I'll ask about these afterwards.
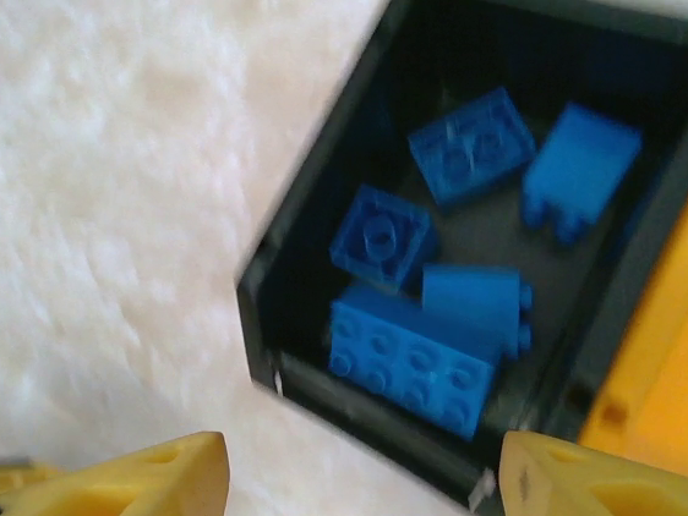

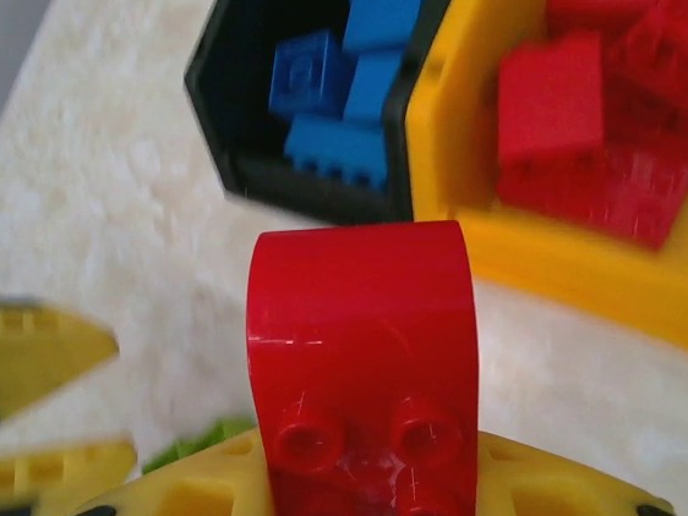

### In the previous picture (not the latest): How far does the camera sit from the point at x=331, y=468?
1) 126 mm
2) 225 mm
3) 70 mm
2) 225 mm

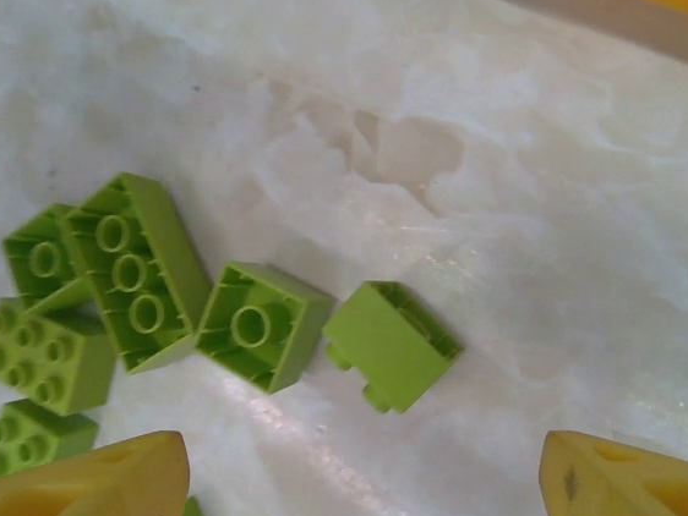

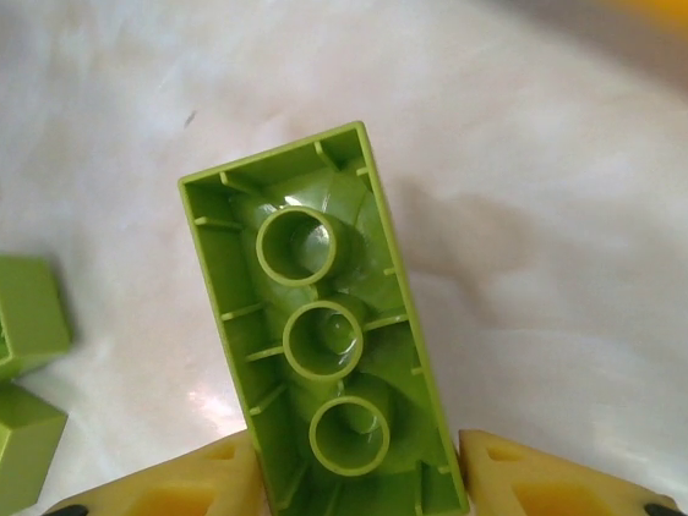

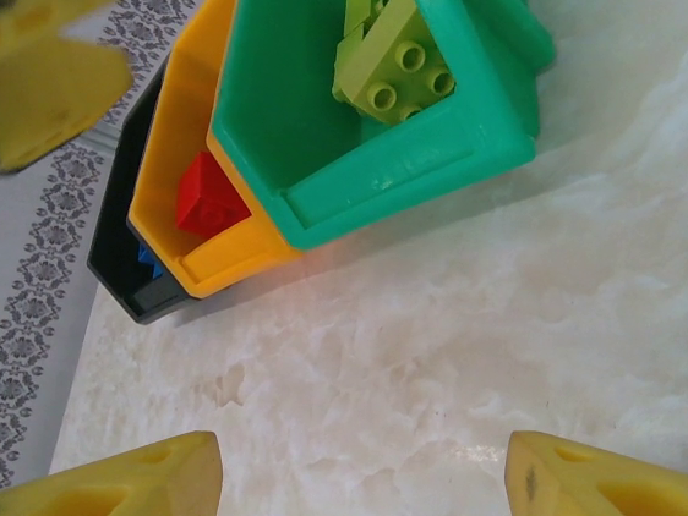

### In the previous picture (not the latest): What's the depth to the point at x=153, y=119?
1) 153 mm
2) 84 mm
1) 153 mm

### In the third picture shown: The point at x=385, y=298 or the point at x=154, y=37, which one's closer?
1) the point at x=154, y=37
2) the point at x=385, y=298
2) the point at x=385, y=298

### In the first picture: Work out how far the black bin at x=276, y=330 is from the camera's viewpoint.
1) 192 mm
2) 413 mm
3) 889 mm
1) 192 mm

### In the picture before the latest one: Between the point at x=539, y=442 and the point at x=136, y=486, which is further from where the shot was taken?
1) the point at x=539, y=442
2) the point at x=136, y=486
1) the point at x=539, y=442

